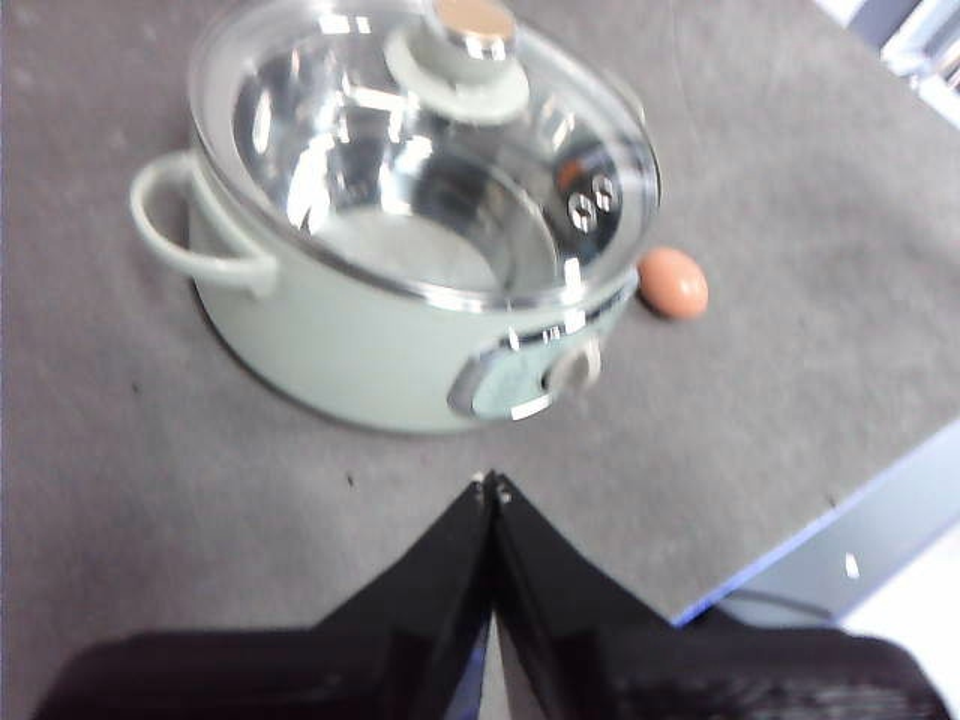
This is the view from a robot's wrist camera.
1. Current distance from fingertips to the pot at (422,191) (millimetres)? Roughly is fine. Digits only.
372
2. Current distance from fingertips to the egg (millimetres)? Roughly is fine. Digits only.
401
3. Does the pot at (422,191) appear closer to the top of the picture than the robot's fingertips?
yes
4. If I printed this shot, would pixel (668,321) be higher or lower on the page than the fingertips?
higher
